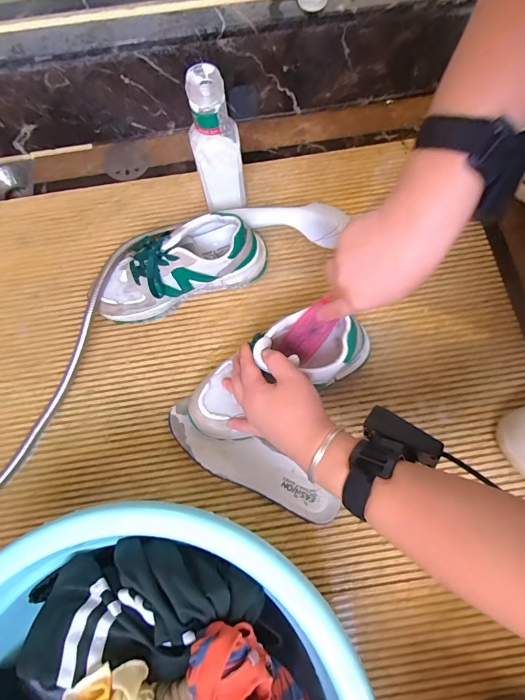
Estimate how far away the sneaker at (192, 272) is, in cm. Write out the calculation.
Opposite edges: (98, 305), (263, 241)
Actual size across the view ≈ 23.8 cm
Size in pixels = √((263 - 98)² + (305 - 241)²) = 177 px
Focal length ≈ 370 px
Distance from the camera = focal length · actual size / size in pixels = 370 · 23.8 / 177 = 49.8 cm
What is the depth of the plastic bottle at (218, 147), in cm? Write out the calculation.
Opposite edges: (203, 62), (224, 210)
Actual size across the view ≈ 19.4 cm
Size in pixels = √((224 - 203)² + (210 - 62)²) = 149 px
Distance from the camera = focal length · actual size / size in pixels = 370 · 19.4 / 149 = 48.2 cm
